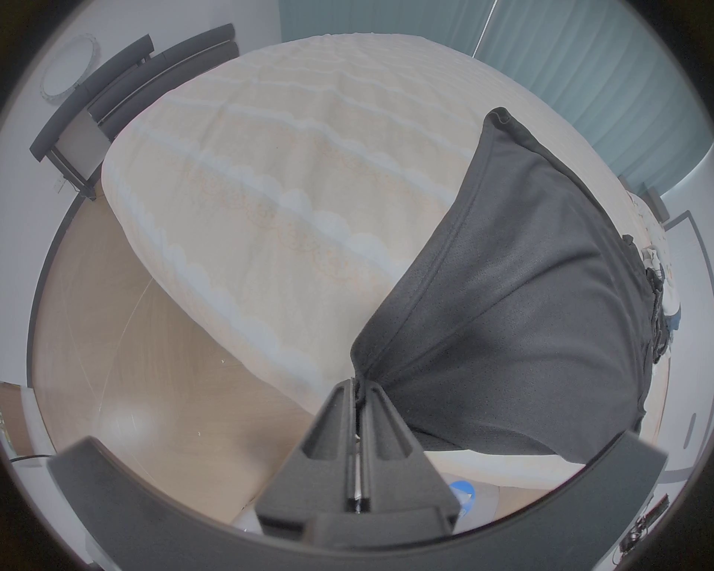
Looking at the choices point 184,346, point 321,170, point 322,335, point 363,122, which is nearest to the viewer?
point 322,335

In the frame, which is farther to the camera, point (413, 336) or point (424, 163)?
point (424, 163)

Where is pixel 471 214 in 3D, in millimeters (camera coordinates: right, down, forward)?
(82, -51, 120)

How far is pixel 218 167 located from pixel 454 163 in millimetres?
202

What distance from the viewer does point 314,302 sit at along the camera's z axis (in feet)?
0.332

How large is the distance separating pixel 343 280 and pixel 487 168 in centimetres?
16.6

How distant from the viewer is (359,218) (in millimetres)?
118

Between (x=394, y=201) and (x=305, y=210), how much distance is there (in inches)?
2.35

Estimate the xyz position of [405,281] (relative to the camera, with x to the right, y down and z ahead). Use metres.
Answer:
(0.028, -0.003, 0.106)

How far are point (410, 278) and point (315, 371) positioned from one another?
0.072m

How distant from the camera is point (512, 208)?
4.86 inches

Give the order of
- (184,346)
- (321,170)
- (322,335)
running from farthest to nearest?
(184,346), (321,170), (322,335)

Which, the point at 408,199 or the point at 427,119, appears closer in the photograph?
the point at 408,199

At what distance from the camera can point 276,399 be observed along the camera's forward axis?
1.478 feet

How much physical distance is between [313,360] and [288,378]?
0.020 meters

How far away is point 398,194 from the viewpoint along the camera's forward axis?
128mm

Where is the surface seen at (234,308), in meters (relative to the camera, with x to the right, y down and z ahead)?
(-0.070, 0.013, 0.100)

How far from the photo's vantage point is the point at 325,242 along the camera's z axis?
0.111 m

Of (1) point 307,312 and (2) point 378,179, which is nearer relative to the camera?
(1) point 307,312

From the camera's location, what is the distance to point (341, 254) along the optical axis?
0.360 feet

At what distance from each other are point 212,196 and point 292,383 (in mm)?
138

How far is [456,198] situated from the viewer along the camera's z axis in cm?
13.0

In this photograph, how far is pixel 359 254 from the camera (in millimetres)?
111
